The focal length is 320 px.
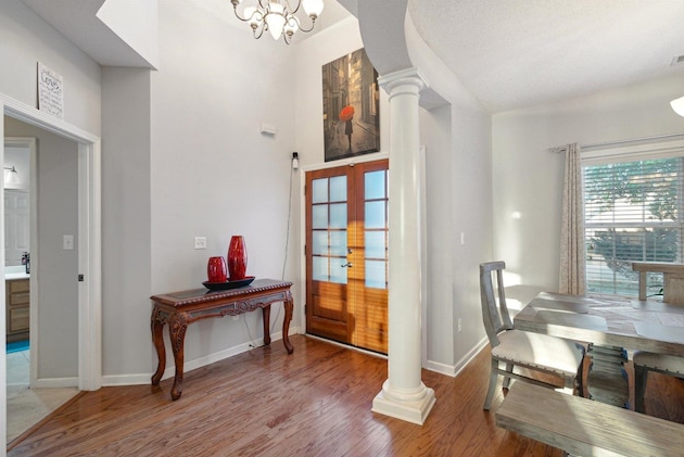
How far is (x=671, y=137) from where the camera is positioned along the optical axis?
3.01 meters

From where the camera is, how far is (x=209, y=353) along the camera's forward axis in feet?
10.2

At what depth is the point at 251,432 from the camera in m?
2.05

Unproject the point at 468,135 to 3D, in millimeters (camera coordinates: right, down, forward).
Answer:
(1278, -944, 3218)

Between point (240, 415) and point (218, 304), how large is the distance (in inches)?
34.6

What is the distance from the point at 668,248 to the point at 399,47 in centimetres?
327

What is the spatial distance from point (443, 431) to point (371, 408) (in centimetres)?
50

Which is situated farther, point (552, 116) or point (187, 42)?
point (552, 116)

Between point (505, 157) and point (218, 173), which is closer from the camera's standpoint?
point (218, 173)

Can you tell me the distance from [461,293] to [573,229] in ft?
4.90

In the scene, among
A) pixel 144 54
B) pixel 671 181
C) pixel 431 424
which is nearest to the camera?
pixel 431 424

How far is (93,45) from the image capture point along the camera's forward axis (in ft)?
7.76

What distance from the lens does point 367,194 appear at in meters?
3.37

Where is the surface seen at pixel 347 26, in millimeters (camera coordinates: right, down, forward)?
(66, -2232, 3510)

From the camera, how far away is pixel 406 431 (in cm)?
203

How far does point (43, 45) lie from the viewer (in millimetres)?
2087

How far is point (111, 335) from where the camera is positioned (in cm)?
265

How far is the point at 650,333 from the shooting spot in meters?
1.64

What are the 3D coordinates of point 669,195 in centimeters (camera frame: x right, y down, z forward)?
(316, -32, 308)

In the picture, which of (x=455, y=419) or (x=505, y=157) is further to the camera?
(x=505, y=157)

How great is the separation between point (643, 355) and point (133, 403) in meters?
3.57

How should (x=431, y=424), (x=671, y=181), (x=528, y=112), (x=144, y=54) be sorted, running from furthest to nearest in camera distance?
(x=528, y=112)
(x=671, y=181)
(x=144, y=54)
(x=431, y=424)

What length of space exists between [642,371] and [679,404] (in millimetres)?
633
